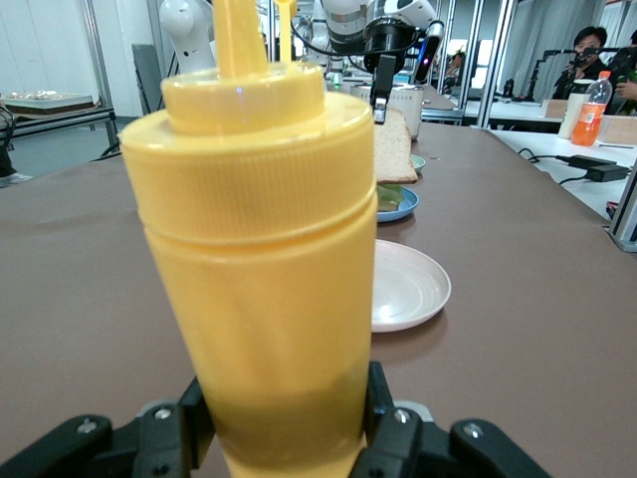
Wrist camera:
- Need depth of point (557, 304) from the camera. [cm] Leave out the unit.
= 45.6
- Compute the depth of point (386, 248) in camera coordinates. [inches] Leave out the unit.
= 21.4
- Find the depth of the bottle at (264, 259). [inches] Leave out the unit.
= 2.9
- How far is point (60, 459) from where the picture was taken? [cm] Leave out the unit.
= 9.5
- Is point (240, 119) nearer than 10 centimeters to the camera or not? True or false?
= True
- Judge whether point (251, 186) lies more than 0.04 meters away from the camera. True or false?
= True
